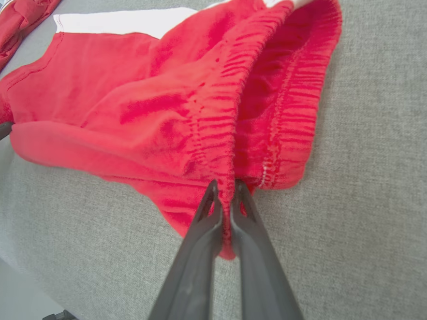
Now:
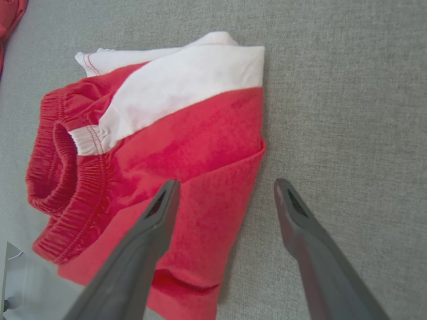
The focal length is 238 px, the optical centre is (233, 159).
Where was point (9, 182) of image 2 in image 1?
out of view
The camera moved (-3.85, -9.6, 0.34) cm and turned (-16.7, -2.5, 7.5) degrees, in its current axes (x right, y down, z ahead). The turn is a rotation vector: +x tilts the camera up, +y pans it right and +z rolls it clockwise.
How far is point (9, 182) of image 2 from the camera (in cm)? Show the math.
Same point in image 1: out of view, so can't triangulate
Depth ≈ 29.6 cm
